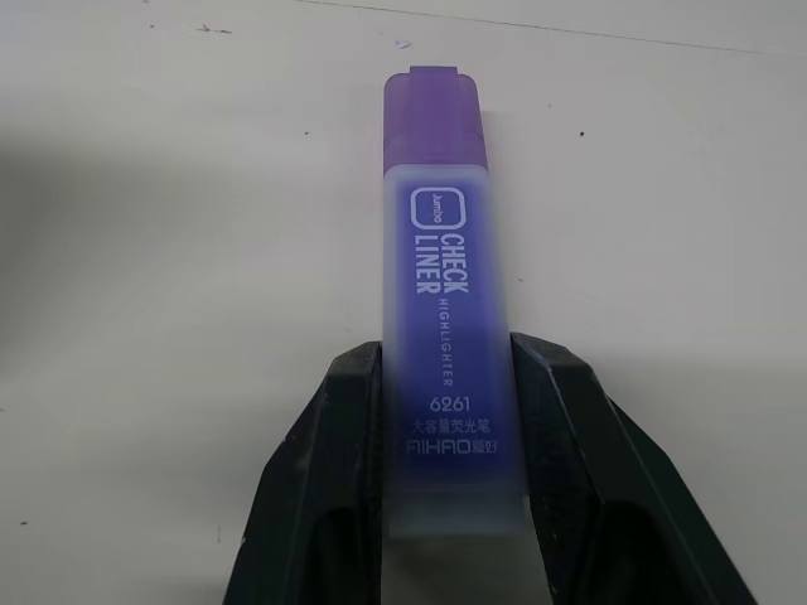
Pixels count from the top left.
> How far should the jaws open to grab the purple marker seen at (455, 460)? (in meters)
Approximately 0.022 m.
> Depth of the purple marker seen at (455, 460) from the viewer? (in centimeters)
Approximately 8.0 cm.
